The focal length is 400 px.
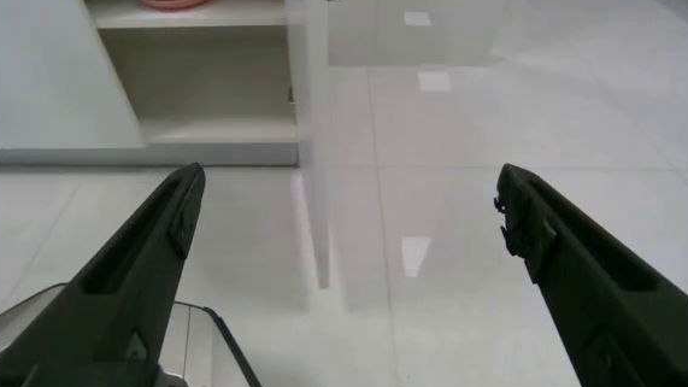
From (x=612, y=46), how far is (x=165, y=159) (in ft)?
5.21

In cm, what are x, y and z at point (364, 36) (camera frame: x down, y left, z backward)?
(-53.4, -7.1, -133.1)

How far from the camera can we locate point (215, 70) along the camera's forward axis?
1.08 m

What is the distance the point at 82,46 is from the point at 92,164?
38.9cm

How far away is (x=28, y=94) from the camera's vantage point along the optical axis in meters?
0.80

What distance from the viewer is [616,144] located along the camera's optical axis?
112.8 cm

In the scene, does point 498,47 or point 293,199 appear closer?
point 293,199

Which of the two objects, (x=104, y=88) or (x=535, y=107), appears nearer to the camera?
(x=104, y=88)

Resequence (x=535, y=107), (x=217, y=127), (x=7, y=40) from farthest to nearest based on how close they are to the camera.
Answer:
(x=535, y=107) → (x=217, y=127) → (x=7, y=40)

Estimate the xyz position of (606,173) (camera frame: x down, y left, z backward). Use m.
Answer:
(-0.054, -0.694, -1.058)

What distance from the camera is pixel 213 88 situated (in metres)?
1.03

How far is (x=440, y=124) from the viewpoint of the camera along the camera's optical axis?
1147 mm

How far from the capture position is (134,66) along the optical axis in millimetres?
1093

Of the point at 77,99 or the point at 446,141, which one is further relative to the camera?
the point at 446,141

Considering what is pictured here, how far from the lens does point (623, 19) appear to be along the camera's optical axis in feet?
5.25

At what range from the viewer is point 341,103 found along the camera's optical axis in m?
1.20

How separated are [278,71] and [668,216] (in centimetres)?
103.6

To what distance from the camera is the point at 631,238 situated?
92.6 centimetres

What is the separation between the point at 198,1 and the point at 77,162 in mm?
577

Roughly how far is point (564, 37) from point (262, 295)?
1458 mm

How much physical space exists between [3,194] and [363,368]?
0.98m

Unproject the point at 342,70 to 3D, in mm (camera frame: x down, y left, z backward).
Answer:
(-411, 3, -1310)

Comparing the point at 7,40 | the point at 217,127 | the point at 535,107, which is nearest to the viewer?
the point at 7,40
